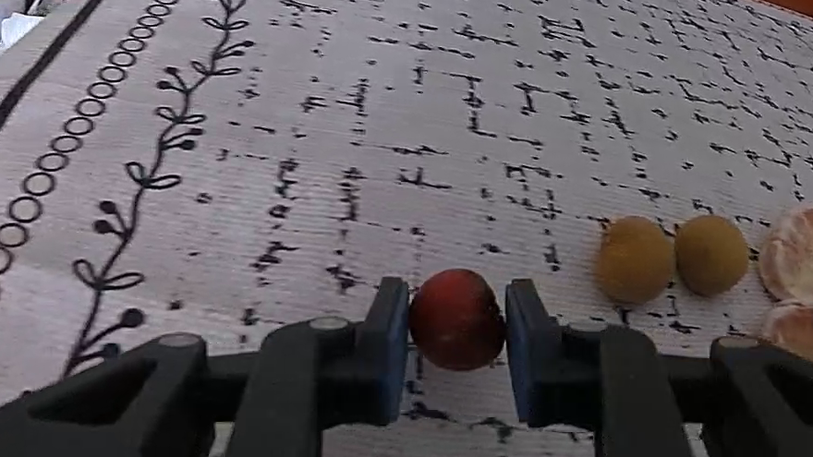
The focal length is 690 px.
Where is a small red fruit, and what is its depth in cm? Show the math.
Pixel: (455, 309)
Endpoints: (439, 273), (471, 369)
Size in the image = √((471 - 439)² + (369 - 273)²) = 101 px
Actual size ≈ 2.0 cm
Distance from the camera = focal length × actual size / size in the image = 690 × 2.0 / 101 = 13.7 cm
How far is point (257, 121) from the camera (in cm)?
23.0
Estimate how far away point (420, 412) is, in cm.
15.9
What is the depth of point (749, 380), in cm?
8.2
